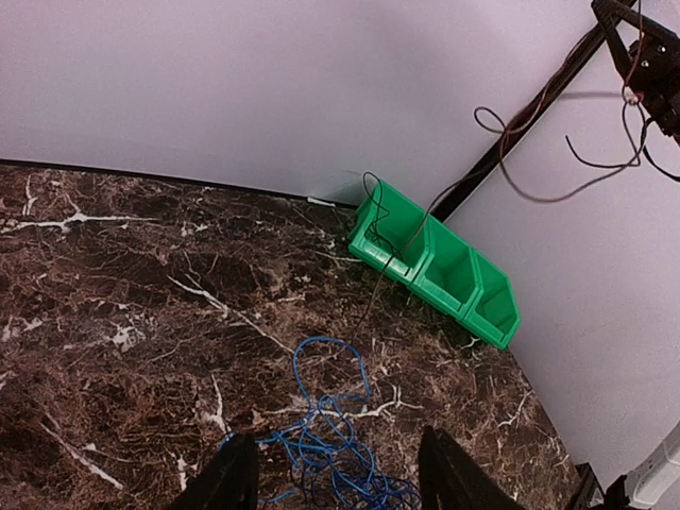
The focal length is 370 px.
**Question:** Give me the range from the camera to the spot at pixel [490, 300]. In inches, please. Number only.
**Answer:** 28.2

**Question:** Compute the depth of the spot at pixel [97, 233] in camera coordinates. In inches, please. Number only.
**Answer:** 14.0

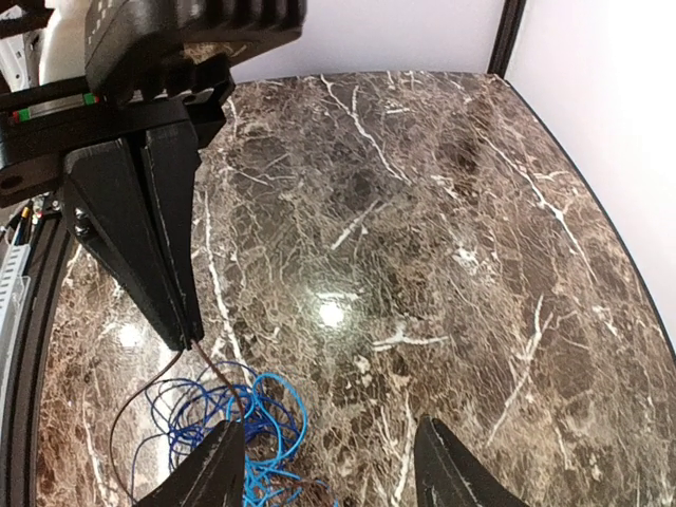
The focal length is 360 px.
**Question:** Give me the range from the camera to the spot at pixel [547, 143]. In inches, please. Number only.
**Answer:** 18.8

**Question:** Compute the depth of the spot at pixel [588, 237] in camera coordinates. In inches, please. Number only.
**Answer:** 14.9

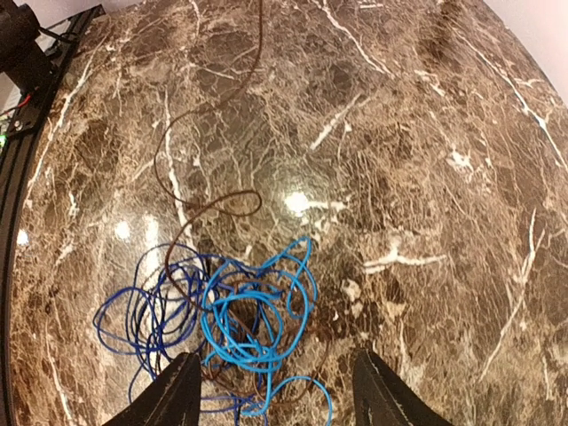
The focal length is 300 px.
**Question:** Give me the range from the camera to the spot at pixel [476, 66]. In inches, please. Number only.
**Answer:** 11.5

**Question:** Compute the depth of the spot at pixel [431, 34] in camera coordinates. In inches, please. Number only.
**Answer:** 12.5

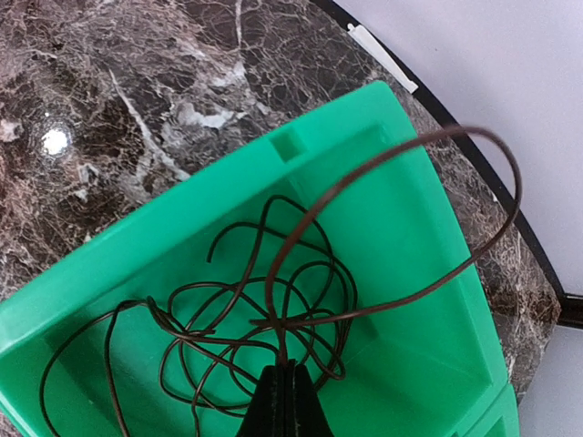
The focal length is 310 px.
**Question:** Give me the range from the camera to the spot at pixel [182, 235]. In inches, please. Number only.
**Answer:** 2.4

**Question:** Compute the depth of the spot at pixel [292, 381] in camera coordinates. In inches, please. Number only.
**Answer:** 3.2

